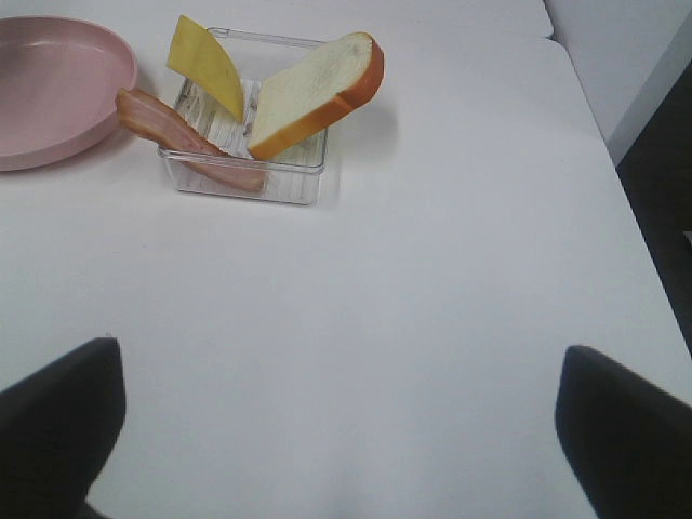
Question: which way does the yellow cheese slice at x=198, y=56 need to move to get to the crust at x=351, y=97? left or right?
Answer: right

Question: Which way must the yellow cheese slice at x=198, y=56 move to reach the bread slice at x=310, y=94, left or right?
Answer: right

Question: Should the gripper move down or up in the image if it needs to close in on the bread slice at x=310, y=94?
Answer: up

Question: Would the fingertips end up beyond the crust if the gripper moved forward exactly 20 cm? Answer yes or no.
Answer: No.

